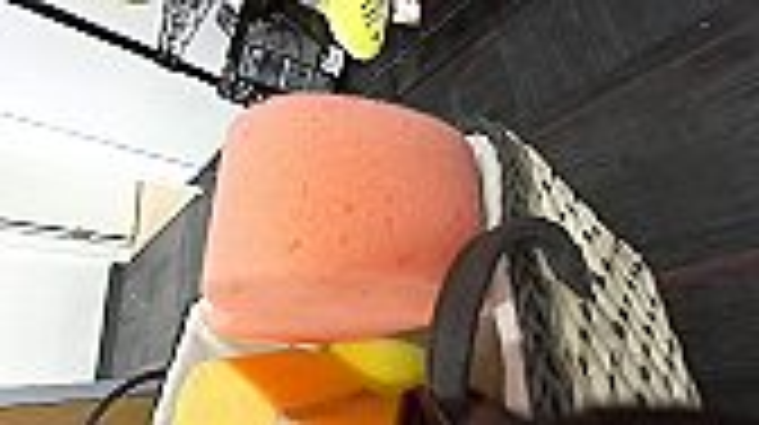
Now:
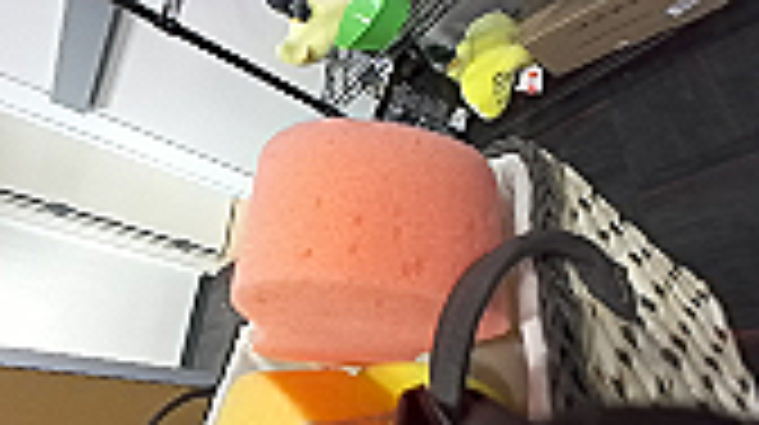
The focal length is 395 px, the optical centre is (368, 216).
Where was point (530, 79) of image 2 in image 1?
[406, 5]
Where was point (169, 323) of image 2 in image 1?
[78, 326]
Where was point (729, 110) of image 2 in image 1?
[616, 30]
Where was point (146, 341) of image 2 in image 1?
[52, 346]
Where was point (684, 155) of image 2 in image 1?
[572, 86]
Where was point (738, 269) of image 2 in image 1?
[626, 210]
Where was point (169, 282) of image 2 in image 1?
[72, 277]
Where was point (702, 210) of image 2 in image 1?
[591, 147]
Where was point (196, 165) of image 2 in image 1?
[56, 142]
